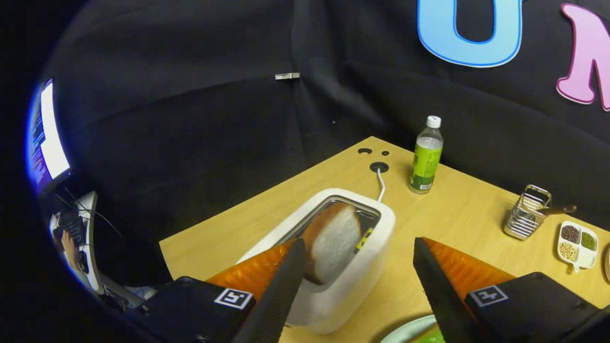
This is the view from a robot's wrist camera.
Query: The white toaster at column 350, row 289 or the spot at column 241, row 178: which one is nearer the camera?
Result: The white toaster at column 350, row 289.
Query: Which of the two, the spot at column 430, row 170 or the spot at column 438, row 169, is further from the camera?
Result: The spot at column 438, row 169.
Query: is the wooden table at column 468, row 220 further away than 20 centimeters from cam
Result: Yes.
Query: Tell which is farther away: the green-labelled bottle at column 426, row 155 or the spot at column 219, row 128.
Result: The spot at column 219, row 128.
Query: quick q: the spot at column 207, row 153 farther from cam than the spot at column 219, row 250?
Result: Yes.
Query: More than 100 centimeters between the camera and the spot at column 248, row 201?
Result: No.
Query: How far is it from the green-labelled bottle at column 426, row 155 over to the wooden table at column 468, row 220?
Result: 20.3 centimeters.
